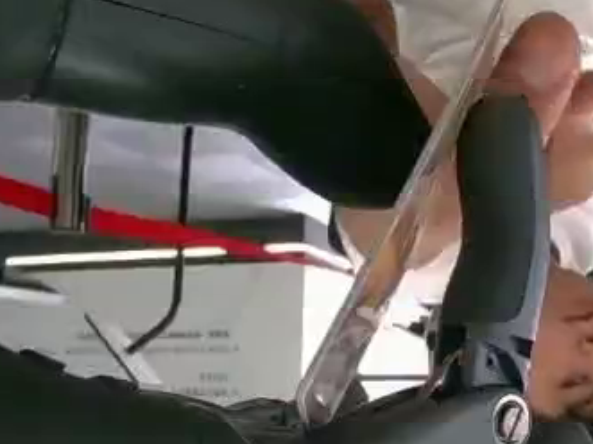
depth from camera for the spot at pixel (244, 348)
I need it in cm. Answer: 562.2 cm
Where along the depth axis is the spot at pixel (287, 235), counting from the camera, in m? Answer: 5.710 m
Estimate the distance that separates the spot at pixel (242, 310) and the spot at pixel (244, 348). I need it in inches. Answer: 10.6 in
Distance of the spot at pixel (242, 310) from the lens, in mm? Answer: 5684 mm
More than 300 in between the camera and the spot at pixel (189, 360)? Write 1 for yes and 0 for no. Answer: 0
